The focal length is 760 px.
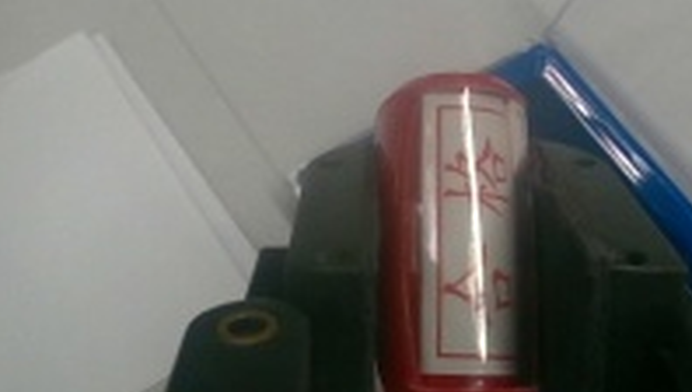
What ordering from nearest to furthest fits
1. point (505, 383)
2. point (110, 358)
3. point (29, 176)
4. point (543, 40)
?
point (505, 383), point (110, 358), point (29, 176), point (543, 40)

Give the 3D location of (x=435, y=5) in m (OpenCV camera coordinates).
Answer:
(0.029, -0.061, 0.240)

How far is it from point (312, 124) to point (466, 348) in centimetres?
14.2

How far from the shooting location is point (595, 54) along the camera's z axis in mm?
231

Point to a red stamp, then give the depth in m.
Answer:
(456, 253), 0.091 m

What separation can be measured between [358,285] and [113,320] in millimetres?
133

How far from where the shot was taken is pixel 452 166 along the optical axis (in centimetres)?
9.4

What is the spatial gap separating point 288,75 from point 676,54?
0.396 feet

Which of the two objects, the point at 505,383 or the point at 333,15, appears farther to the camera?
the point at 333,15

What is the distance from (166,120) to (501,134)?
14.7 cm

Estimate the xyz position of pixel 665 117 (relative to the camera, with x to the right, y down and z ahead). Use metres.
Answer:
(0.095, -0.023, 0.221)

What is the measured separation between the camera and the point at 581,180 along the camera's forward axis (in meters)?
0.090

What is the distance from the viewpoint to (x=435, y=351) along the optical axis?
87 mm

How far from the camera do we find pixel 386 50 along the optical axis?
23.3 centimetres

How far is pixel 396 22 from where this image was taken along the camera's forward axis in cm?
23.7

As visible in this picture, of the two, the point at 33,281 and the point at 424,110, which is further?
the point at 33,281

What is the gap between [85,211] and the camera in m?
0.207

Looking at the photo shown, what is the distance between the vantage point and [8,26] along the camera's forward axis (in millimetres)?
239
